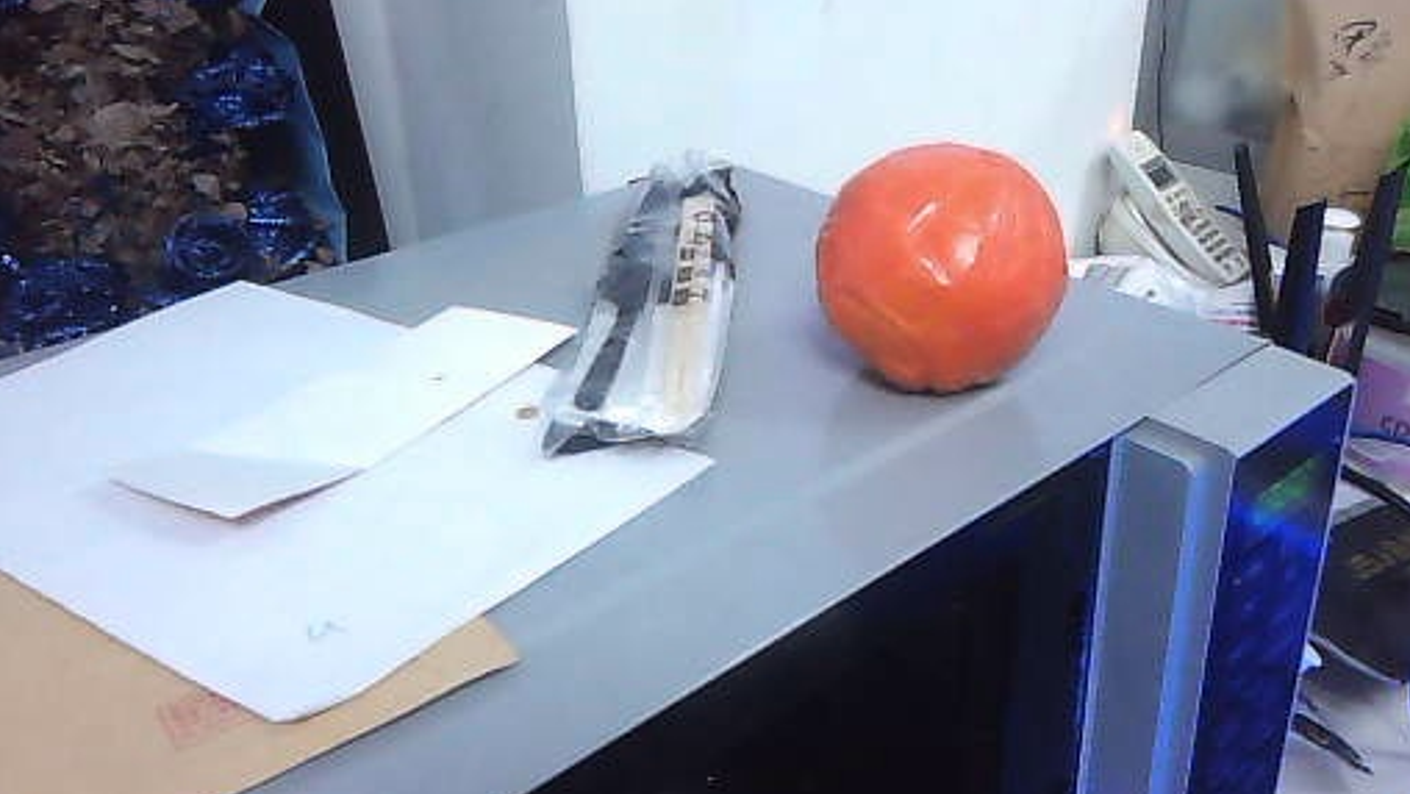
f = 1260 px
quick check: the orange or the plastic-wrapped packet closer to cam? -> The orange.
Any idea how wide the orange is, in millimeters? -> About 73 millimetres.
What's the range from the camera to the brown envelope, in millimeters? -> About 255 millimetres.
What distance is there between the orange seen at x=945, y=265 and the brown envelope seen at x=34, y=742, in millimeters? -> About 241 millimetres.
